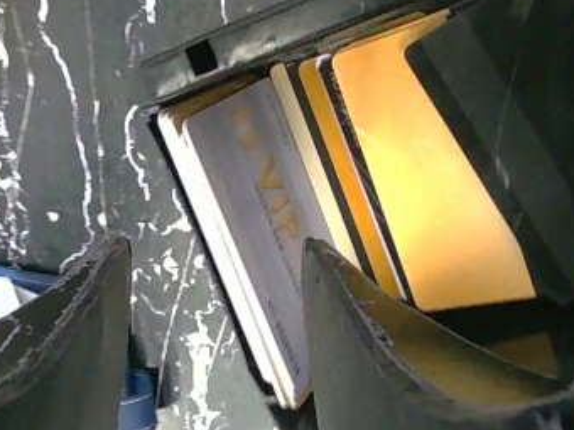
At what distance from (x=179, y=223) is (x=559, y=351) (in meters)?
0.140

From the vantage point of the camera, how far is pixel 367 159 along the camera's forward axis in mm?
207

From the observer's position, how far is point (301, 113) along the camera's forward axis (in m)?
0.213

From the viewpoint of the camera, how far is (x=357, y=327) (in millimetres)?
95

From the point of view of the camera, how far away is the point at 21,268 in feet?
0.994

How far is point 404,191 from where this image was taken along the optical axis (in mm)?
205

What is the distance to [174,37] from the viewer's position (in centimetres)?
23.0

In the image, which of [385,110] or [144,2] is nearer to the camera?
[385,110]

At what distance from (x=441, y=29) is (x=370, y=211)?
2.44 inches

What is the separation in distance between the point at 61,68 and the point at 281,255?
0.122 m

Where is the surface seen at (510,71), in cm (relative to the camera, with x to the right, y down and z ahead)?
(5.9, -3.8, 17.9)

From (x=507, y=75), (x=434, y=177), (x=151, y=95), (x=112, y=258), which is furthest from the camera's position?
(x=434, y=177)

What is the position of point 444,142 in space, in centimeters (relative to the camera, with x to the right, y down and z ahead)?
(4.5, -2.1, 19.4)

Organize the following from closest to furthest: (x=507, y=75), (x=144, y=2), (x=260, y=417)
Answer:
(x=507, y=75), (x=144, y=2), (x=260, y=417)

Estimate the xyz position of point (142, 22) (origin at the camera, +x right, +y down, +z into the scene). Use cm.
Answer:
(-5.2, -7.0, 23.2)

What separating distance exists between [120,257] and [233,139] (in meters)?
0.071

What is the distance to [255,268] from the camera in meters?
0.190

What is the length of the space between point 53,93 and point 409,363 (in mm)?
218

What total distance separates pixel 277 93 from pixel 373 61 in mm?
35

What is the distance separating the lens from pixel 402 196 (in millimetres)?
206

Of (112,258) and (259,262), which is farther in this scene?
(259,262)

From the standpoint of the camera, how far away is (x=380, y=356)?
0.084m

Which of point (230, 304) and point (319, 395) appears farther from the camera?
point (230, 304)
